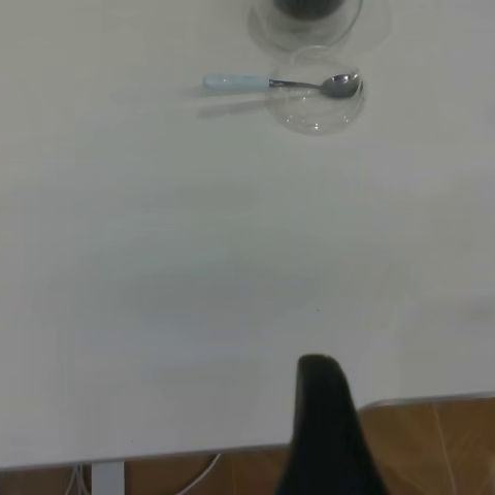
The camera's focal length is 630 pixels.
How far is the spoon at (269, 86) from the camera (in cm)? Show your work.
Real span ≈ 13.8 cm
Edges: (204, 86), (358, 86)
Apparent span = 358 − 204 = 154 px
Depth = focal length × real span / apparent span = 630 × 13.8 / 154 = 56.5 cm
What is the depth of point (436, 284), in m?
0.49
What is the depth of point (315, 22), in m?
0.58
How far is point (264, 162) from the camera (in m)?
0.54
